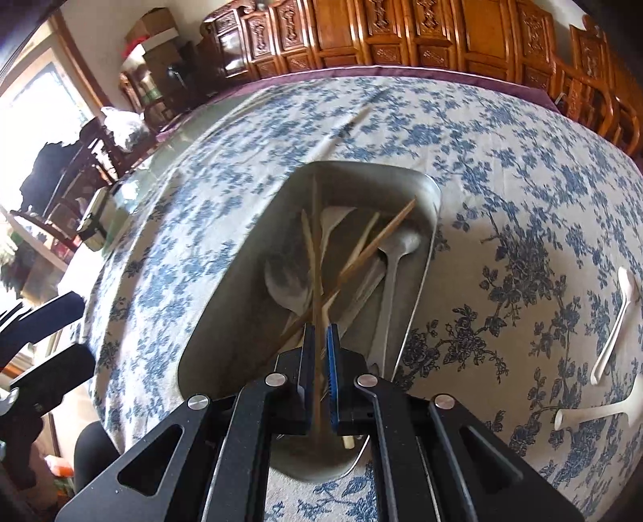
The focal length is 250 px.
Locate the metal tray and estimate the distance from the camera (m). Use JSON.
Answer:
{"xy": [422, 257], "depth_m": 0.182}

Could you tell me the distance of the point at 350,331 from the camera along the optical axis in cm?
17.0

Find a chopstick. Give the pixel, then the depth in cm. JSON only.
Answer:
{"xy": [316, 257], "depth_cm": 19.2}

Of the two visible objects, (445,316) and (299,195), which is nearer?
(445,316)

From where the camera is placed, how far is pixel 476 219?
0.19 metres

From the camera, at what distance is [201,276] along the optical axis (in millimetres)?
240

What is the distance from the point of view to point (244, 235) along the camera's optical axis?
0.829 feet

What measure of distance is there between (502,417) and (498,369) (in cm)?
3.6

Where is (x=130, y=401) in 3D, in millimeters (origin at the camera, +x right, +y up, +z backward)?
(-206, -142, -182)

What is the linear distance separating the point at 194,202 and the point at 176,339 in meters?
0.21

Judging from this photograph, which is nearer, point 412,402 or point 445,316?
point 412,402

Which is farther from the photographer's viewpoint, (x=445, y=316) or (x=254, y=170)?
(x=254, y=170)

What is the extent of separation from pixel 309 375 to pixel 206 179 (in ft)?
1.20

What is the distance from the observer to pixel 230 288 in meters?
0.16

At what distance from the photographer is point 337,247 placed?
0.653 ft

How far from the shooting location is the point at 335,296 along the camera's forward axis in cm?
18.0

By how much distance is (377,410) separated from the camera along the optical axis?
6.5 cm

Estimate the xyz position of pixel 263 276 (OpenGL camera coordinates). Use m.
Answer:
(-0.044, -0.004, -0.188)

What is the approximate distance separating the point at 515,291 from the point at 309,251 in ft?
0.56

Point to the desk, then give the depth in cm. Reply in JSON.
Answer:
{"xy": [502, 161], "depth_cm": 21.9}
